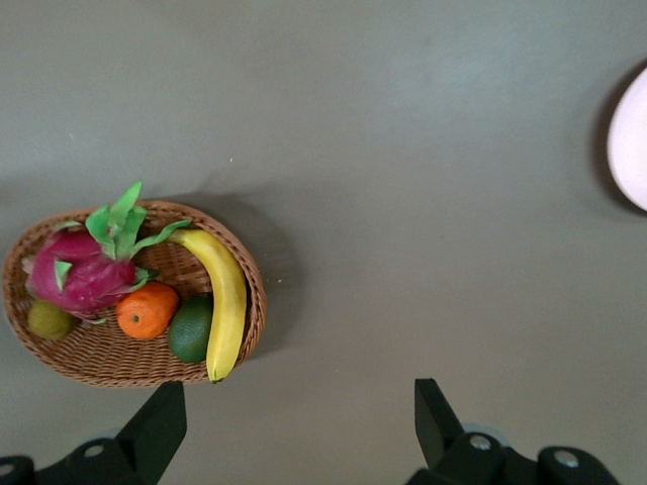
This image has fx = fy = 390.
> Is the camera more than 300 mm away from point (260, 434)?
yep
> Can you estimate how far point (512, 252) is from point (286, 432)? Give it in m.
0.425 m
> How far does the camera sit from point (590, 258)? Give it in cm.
49.4 cm
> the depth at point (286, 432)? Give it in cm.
60.3 cm
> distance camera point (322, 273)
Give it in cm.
52.8 cm
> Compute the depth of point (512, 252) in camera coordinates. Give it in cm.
50.0 cm
